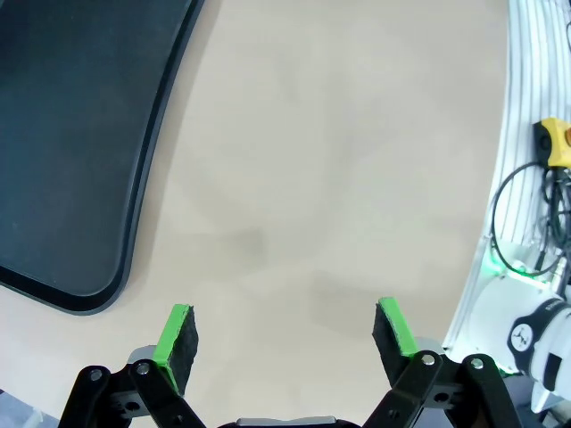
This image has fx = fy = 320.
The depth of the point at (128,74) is 23 centimeters.
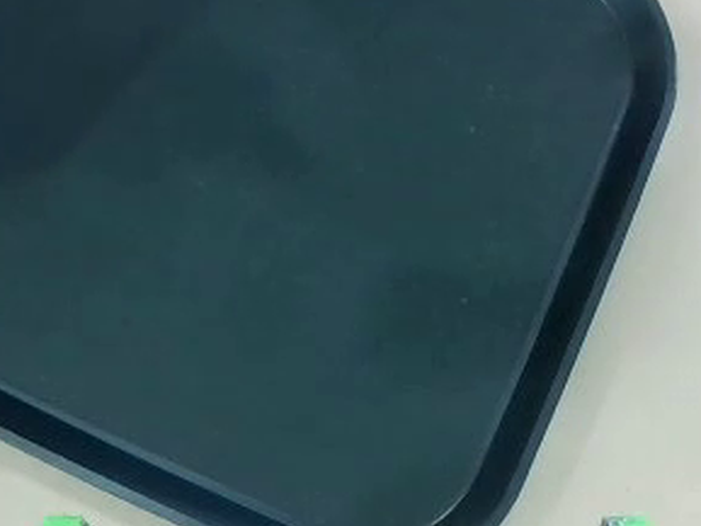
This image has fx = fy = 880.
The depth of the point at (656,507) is 32 centimeters.
